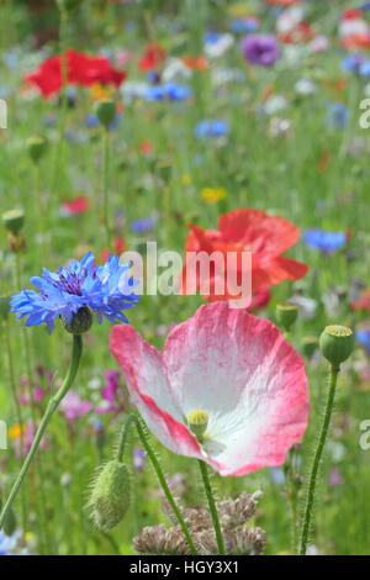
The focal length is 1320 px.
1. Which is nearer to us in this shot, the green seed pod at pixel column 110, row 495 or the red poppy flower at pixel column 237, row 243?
green seed pod
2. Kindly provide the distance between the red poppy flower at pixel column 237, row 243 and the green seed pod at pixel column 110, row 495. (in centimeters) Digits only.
21
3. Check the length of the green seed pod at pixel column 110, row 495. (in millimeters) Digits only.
23
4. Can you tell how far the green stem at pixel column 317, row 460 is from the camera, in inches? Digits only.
17
